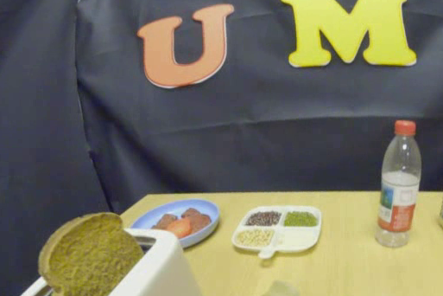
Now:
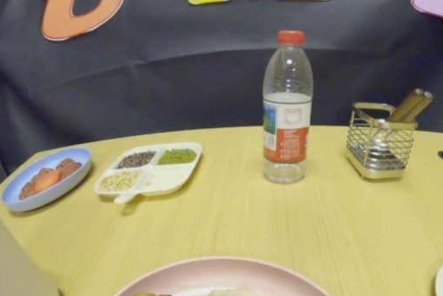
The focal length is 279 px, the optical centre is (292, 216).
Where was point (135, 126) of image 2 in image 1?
[246, 181]
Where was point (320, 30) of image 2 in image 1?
[409, 97]
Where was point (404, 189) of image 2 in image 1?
out of view
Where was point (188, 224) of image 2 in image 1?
[324, 277]
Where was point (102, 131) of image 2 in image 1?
[213, 181]
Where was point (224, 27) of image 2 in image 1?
[325, 92]
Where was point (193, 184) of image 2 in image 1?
[319, 245]
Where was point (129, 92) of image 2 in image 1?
[241, 149]
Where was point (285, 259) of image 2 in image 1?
out of view
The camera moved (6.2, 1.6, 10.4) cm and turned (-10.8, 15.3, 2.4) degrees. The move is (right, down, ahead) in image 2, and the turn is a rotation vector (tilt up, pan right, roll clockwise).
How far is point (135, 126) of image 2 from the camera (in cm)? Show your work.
Match in image 1: (246, 181)
Lens distortion: too large to triangulate
Estimated depth: about 61.4 cm
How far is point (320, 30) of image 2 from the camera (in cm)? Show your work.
Match in image 1: (409, 97)
Lens distortion: too large to triangulate
Estimated depth: about 54.4 cm
